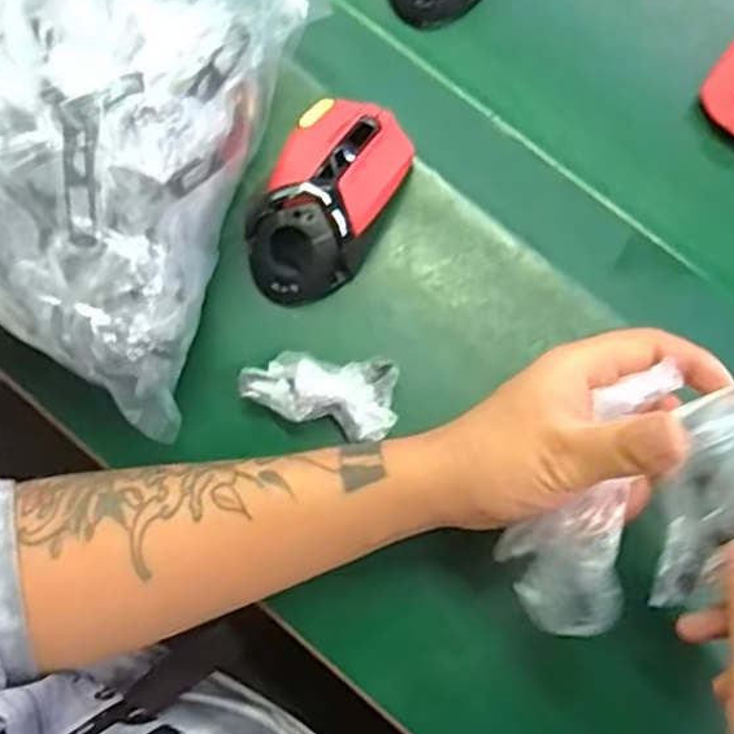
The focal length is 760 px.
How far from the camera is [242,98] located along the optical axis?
0.391 metres

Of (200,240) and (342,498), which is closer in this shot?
(342,498)

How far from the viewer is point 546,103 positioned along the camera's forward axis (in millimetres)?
479

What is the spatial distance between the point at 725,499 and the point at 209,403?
0.893ft

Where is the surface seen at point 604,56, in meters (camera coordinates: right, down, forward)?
(0.148, -0.193, 0.477)

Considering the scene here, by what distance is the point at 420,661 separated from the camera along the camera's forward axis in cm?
39.0

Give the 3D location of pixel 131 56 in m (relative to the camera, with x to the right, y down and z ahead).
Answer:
(-0.104, -0.138, 0.354)

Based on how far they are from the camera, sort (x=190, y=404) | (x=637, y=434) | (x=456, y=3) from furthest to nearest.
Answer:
(x=456, y=3) > (x=190, y=404) > (x=637, y=434)

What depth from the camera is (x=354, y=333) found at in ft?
1.438

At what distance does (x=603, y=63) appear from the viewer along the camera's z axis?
47.7 centimetres

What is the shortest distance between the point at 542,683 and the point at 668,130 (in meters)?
0.335

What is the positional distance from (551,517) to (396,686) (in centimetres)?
13.0

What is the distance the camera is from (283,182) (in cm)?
42.1

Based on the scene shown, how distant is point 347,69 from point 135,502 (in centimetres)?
31.8

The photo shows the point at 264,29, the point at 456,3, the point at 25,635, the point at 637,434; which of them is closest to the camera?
the point at 637,434

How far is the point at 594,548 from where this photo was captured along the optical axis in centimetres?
32.2

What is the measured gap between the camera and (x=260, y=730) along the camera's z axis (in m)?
0.434

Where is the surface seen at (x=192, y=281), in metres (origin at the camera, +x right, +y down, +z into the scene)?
(-0.087, -0.043, 0.392)

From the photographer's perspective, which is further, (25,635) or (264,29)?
(264,29)

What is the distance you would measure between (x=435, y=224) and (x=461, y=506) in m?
0.179

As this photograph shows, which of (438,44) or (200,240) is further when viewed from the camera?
(438,44)

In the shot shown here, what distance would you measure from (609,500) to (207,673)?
10.66 inches

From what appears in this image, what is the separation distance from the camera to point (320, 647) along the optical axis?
1.307ft
